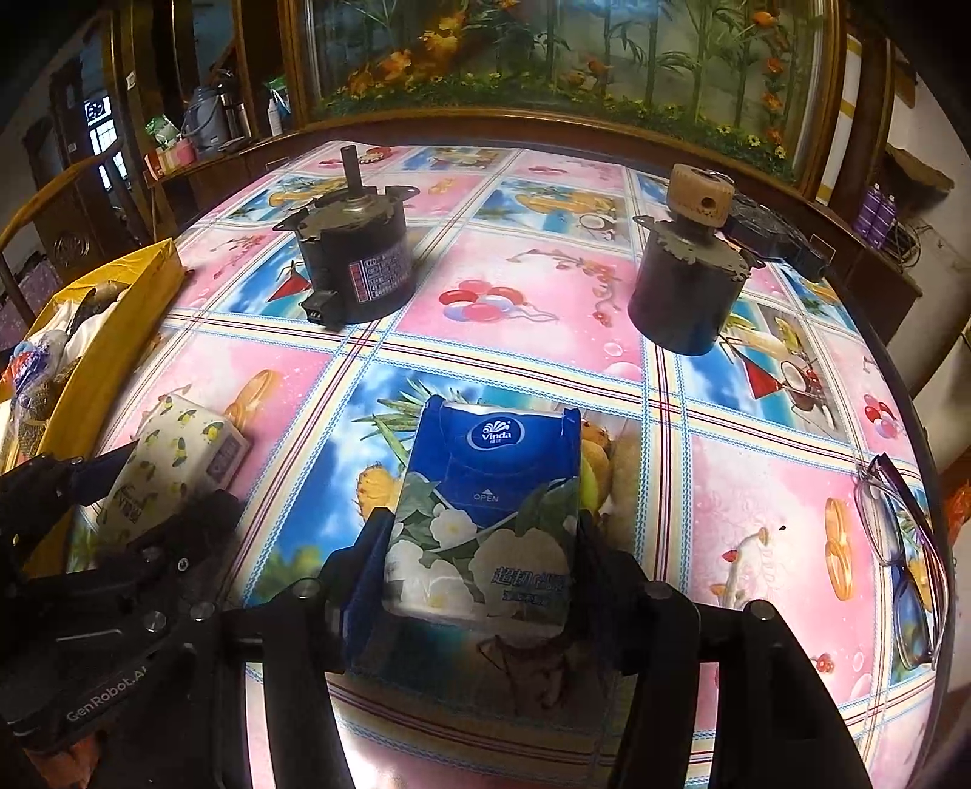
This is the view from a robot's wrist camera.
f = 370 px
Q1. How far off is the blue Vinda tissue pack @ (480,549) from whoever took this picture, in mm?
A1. 98 mm

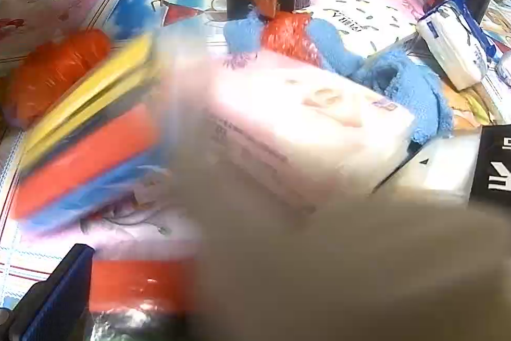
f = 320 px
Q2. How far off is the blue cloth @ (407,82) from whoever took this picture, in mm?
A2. 117 mm

